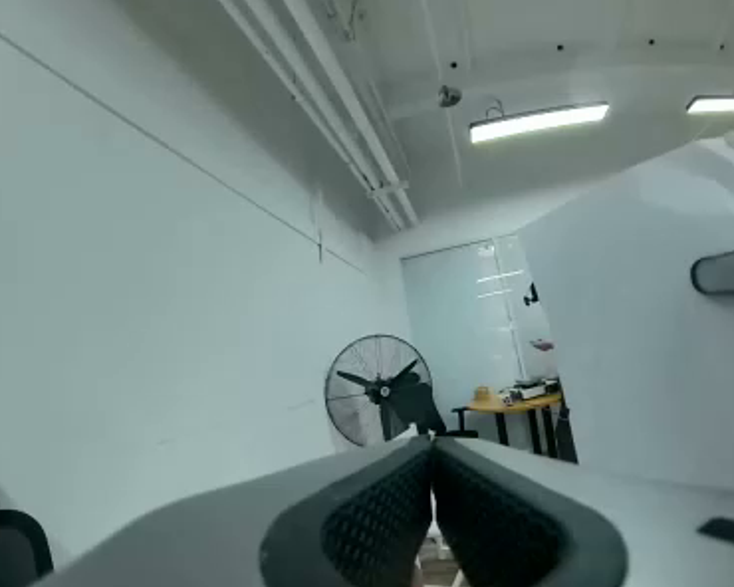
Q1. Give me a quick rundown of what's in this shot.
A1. A tilted wrist-camera view of a white room with dark gripper fingers at the bottom, a large black fan by the wall, a cluttered table and lit ceiling fixtures.

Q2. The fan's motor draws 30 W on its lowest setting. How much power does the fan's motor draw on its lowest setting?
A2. It draws 30 W on its lowest setting.

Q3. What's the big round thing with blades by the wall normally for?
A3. Moving air to cool a room

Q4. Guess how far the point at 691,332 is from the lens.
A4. 13 cm

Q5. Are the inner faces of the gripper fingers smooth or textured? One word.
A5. Textured

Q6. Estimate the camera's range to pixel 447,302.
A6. 320 cm

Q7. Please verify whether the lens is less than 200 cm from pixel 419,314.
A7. no

